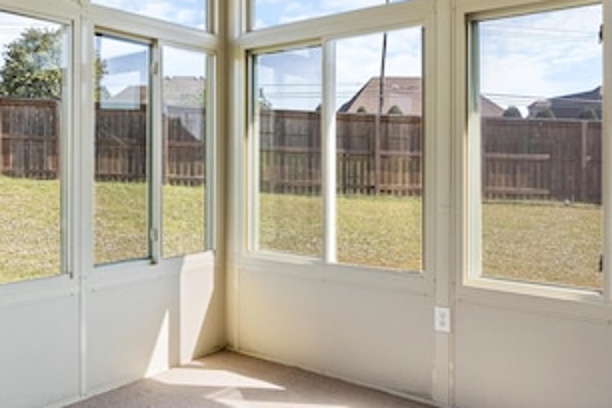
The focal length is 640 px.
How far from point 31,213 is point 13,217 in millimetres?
100

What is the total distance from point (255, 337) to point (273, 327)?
172mm

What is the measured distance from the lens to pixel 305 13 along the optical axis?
3.84 metres

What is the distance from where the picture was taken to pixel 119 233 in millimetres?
3520

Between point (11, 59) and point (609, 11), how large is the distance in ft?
9.00

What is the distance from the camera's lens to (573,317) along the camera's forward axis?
304 centimetres

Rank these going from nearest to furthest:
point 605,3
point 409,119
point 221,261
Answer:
point 605,3 → point 409,119 → point 221,261

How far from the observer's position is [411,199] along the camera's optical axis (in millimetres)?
3536

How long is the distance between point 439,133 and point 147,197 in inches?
66.4

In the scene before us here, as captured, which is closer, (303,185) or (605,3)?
(605,3)

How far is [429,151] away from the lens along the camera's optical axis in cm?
341

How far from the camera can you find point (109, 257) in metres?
3.46

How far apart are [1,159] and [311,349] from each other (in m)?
2.08

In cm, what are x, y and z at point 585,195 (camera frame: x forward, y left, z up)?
(307, -126, 5)

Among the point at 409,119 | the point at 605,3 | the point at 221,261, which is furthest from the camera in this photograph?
the point at 221,261

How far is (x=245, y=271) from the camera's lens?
13.7ft

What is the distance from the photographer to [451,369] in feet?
11.1

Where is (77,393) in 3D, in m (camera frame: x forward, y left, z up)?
(3.27, 1.20, -0.98)

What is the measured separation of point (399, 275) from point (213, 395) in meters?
1.20

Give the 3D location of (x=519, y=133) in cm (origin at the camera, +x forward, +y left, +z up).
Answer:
(322, -102, 35)

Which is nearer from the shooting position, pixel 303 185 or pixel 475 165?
pixel 475 165

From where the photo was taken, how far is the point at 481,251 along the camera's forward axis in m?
3.35

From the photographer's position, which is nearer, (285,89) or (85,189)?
(85,189)
